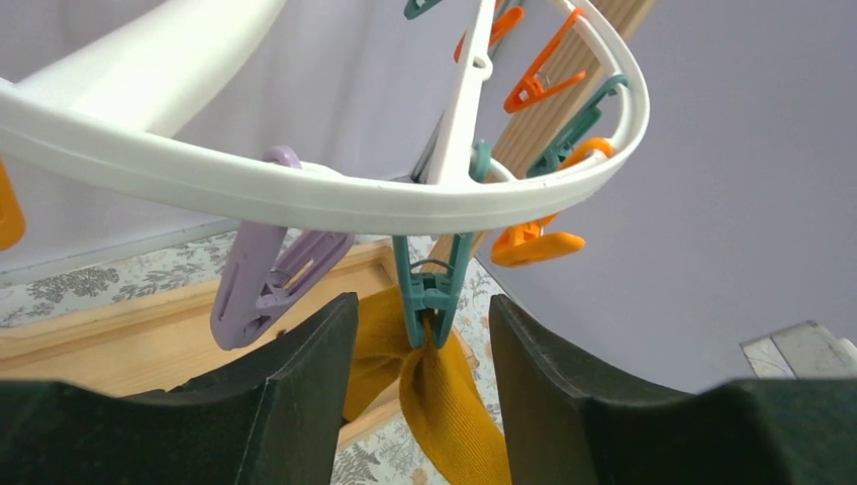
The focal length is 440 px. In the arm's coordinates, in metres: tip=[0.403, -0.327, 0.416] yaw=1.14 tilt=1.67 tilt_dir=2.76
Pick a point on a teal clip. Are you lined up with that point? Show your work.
Teal clip: at (430, 288)
Where the gripper would land if it went straight down: (424, 301)
Offset right in the image: about 0.000 m
Offset up in the image: about 0.002 m
Image right, in the arm's axes = (cos(yaw), sin(yaw)) = (cos(1.14), sin(1.14)) = (0.418, 0.909)
Image up, in the arm's axes = (-sin(yaw), cos(yaw)) = (-0.909, 0.418)
Move = offset right * image right + offset up * image up = 0.000 * (0.418, 0.909) + 0.002 * (-0.909, 0.418) = (-0.002, 0.001) m
Goal = tip + move = (0.403, -0.327) + (-0.002, 0.001) = (0.401, -0.326) m
Distance to move = sqrt((-0.002)^2 + 0.001^2) = 0.002 m
Lined up (within 0.02 m)? 0.002 < 0.02, so yes
